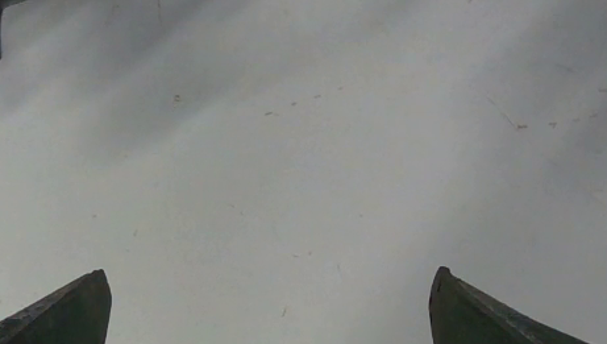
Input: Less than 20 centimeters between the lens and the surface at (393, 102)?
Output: No.
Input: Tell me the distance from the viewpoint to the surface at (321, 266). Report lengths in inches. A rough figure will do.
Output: Roughly 13 inches.
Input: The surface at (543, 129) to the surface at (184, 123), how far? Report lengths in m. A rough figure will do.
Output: It's about 0.22 meters.
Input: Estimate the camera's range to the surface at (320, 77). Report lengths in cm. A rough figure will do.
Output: It's 36 centimeters away.
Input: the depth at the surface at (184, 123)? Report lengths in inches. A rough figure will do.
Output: The depth is 14 inches.
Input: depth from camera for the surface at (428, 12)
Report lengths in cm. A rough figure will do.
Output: Looks like 37 centimeters.
